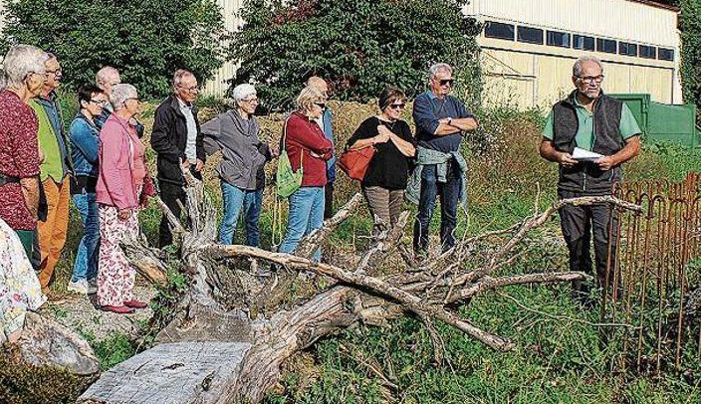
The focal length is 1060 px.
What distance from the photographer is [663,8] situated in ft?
129

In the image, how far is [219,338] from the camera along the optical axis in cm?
527

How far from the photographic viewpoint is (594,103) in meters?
7.88

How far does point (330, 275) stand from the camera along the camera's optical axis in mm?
5636

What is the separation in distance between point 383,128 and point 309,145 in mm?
675

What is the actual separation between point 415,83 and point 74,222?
425 inches

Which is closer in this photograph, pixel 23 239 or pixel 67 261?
pixel 23 239

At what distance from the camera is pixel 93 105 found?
29.8ft

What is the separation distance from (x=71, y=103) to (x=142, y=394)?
18999mm

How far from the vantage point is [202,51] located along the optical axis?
27.9 m

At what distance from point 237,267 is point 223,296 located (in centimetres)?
74

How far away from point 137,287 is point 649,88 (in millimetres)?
32275

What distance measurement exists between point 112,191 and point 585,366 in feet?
13.0

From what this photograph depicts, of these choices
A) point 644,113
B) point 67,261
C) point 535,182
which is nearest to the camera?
point 67,261

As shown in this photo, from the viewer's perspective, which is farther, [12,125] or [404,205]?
[404,205]

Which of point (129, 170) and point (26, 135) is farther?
point (129, 170)

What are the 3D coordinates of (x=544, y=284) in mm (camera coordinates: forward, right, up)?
(6912, 1250, -531)

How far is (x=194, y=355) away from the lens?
4871 mm

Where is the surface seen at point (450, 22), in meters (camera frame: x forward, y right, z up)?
(22.27, 2.07, 3.72)

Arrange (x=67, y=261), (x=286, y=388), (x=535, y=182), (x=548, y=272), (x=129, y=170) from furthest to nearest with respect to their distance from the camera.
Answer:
(x=535, y=182) > (x=67, y=261) > (x=129, y=170) > (x=548, y=272) > (x=286, y=388)

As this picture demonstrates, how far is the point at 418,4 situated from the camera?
21.7 meters

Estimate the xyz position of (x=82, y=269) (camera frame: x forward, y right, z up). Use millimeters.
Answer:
(9168, -2333, -584)

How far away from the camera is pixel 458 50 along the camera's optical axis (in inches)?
883
